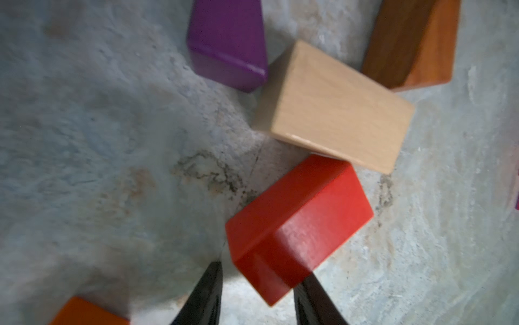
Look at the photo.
Lining up the fingers on the plain beige cuboid means moving them 1.0 in to the right and 3.0 in up.
Measured in the wrist cam image, the red block seen at (301,219)'s vertical distance from the end effector's aim line is 1.5 in up.
The lateral move that lines the hand up with the red block seen at (301,219) is 0.7 in to the right.
Along the tool axis, the plain beige cuboid sits beyond the tool tip by 0.2 in.
The camera sees the red block seen at (301,219) at a depth of 2.8 in.
